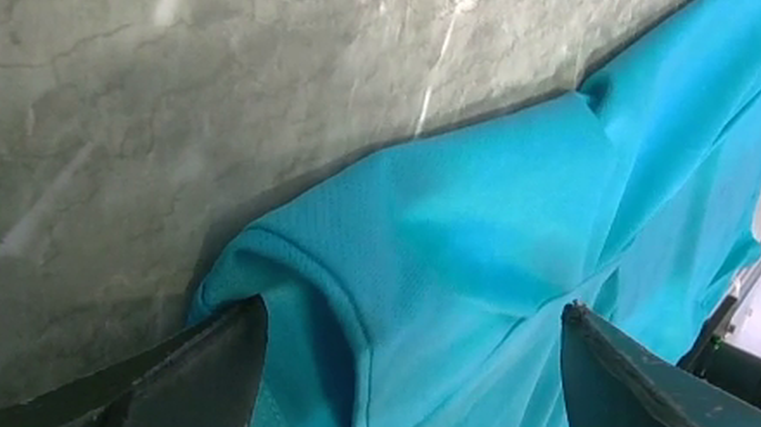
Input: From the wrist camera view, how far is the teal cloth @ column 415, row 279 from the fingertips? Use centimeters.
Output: 3.2 centimeters
